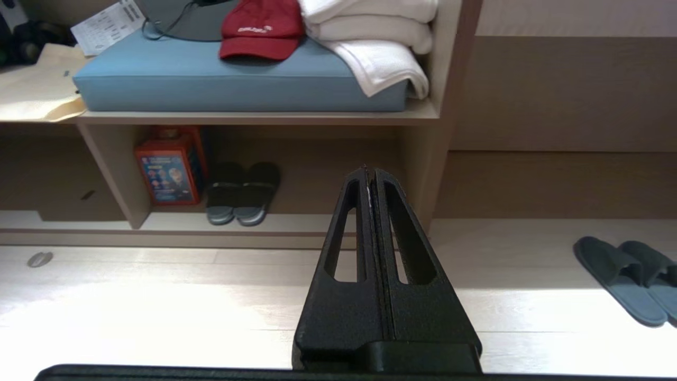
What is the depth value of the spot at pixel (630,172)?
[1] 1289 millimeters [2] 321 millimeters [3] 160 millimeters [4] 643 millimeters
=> 1
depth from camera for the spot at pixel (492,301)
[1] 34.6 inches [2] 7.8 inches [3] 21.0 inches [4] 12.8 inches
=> 1
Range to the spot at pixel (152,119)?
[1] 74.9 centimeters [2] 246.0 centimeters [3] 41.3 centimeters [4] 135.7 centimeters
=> 1
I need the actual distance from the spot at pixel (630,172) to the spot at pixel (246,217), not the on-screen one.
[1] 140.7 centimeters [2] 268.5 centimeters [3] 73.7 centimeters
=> 1
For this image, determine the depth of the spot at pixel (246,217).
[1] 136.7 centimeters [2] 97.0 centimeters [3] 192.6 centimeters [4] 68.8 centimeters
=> 2
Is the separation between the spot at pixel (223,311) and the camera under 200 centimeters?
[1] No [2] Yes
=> 2
